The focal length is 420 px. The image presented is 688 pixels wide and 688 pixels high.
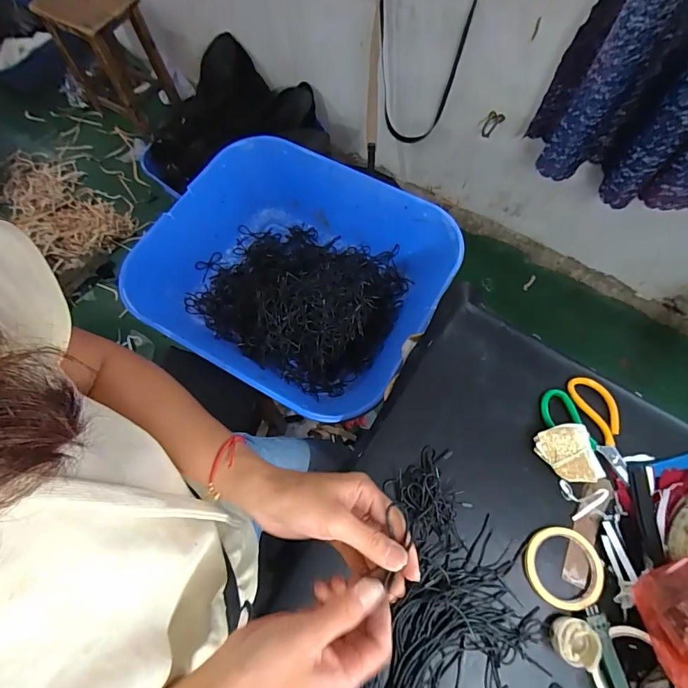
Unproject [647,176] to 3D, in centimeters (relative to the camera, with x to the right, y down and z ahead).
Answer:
(72.8, -40.2, 103.0)

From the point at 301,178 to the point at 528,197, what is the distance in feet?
2.663

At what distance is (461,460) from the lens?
23.35 inches

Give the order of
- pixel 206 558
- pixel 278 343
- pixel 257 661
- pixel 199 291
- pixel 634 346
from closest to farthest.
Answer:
pixel 257 661 → pixel 206 558 → pixel 278 343 → pixel 199 291 → pixel 634 346

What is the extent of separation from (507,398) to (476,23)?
102.4 centimetres

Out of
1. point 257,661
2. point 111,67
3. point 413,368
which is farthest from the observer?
point 111,67

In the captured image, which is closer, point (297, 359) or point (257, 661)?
point (257, 661)

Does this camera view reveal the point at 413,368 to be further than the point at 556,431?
Yes

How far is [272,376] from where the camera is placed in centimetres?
83.3

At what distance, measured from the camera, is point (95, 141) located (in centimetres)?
183.3

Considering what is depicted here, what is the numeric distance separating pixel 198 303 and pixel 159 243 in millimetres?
155

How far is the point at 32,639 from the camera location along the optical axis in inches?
7.28

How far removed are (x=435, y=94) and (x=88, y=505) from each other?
4.881ft

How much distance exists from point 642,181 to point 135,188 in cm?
172.6

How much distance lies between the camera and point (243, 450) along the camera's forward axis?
0.333 metres

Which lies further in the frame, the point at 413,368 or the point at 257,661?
the point at 413,368

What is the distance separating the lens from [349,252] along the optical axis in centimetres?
102.3

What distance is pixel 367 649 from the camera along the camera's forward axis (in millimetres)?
286

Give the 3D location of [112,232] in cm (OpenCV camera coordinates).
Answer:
(-88.7, -42.6, 159.9)

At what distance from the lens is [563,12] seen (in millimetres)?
994

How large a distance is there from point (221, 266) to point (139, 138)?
1.210m

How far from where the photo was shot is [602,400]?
63.3 centimetres

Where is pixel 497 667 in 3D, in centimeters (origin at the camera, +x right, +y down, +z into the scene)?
(18.4, 38.9, 50.5)
